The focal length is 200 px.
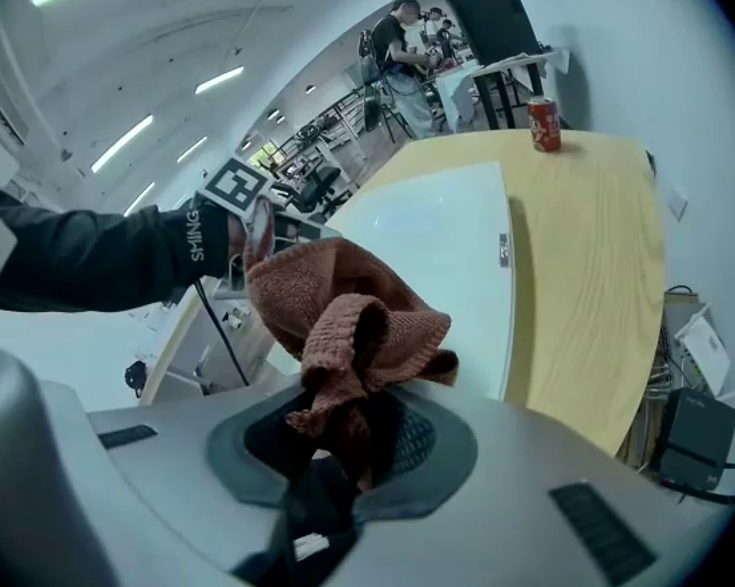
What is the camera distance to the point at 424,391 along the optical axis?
3.38 inches

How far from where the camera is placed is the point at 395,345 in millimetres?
96

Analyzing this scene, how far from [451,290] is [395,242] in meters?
0.10

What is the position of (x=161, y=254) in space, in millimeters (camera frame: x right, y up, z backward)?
(-196, 32, -133)

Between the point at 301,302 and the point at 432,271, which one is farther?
the point at 432,271

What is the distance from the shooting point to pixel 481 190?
200 mm

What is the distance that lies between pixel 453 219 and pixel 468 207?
0.89 inches

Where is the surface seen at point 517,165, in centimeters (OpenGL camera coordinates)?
(26.3, 20.9, -26.2)

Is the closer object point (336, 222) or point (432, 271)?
point (432, 271)

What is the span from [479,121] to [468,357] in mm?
2920

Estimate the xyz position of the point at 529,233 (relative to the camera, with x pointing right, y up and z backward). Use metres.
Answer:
(0.197, 0.067, -0.203)

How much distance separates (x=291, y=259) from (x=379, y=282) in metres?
0.05

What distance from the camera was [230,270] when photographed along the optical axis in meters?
0.19

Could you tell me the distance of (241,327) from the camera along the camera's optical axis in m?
2.17

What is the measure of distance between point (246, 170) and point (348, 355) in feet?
0.76

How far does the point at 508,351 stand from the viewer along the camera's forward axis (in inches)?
4.84

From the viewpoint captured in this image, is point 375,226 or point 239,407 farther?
point 375,226

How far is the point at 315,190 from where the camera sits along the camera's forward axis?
5.805 feet

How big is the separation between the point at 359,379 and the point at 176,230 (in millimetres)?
213

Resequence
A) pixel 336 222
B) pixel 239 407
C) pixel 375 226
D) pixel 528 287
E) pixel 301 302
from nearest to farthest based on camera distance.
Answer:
pixel 239 407, pixel 301 302, pixel 528 287, pixel 375 226, pixel 336 222

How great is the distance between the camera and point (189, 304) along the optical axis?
903 mm

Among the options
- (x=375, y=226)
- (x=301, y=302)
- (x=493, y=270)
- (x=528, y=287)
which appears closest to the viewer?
(x=301, y=302)

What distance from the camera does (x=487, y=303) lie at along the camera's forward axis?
0.15 metres
